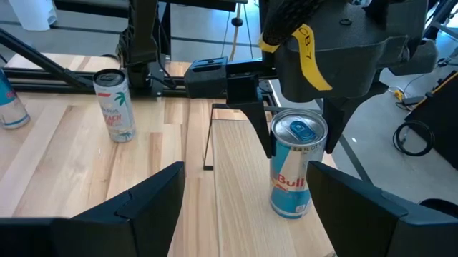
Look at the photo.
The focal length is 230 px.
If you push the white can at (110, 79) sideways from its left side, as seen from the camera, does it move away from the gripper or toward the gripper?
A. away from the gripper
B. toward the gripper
B. toward the gripper
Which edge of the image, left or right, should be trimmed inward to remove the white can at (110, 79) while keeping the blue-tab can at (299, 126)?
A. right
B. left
B. left
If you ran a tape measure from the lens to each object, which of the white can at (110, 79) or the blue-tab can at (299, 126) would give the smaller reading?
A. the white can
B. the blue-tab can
B. the blue-tab can
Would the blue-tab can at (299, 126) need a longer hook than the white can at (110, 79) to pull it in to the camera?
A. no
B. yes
A. no
